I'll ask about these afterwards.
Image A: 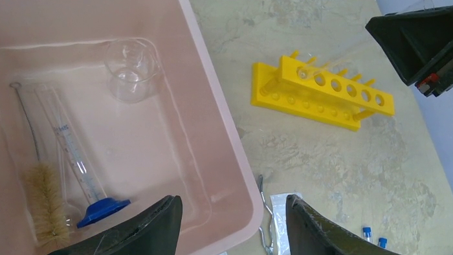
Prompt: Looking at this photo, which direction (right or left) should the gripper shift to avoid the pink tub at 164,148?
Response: Right

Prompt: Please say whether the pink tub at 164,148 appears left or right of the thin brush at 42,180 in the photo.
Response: Right

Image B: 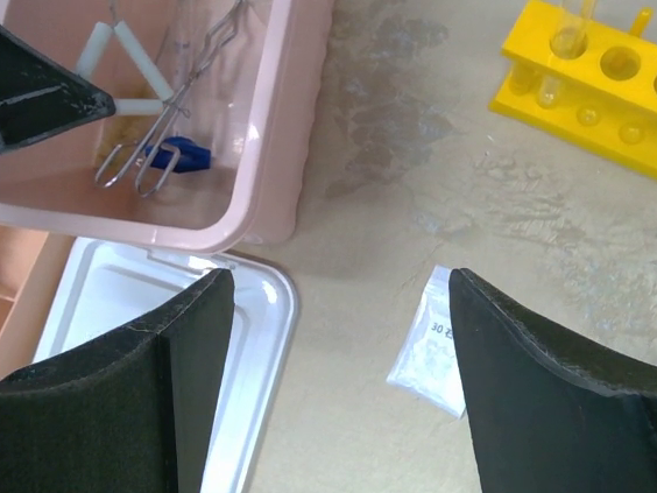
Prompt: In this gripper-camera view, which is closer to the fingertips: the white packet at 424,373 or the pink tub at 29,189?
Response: The white packet

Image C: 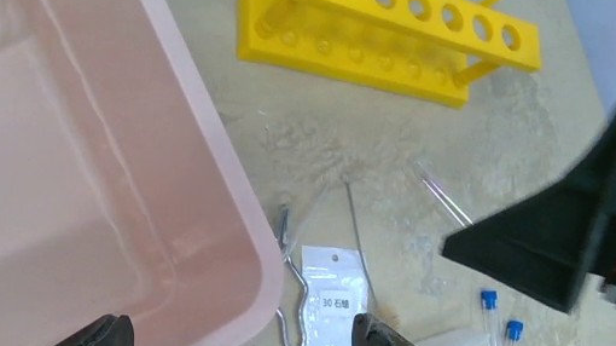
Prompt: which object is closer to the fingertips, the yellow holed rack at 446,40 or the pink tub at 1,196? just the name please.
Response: The pink tub

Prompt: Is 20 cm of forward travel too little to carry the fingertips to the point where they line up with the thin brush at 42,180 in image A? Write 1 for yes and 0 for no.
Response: 0

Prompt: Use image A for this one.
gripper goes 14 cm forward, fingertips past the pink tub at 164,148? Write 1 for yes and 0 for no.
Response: 0

